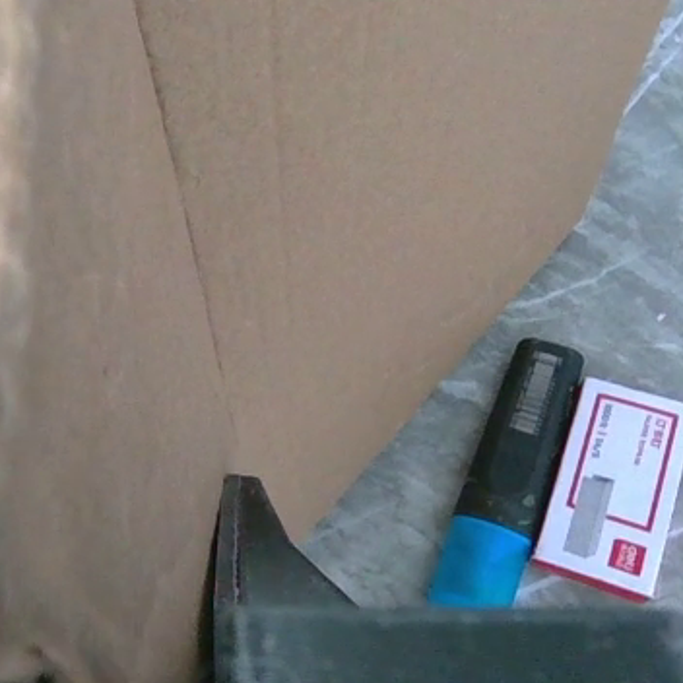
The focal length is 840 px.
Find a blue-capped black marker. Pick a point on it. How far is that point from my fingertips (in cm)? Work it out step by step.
Where the fingertips would meet: at (223, 496), depth ≈ 14.9 cm
Blue-capped black marker: at (499, 499), depth ≈ 28.0 cm
Forward = object depth - fingertip depth = 28.0 - 14.9 = 13.1 cm
Right of the fingertips ≈ 8.7 cm
Down from the fingertips ≈ 1.8 cm
Straight-line distance = √(forward² + right² + down²) = √(13.1² + 8.7² + 1.8²) = 15.8 cm
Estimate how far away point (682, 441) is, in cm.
27.7
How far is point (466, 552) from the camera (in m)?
0.276
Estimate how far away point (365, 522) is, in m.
0.300
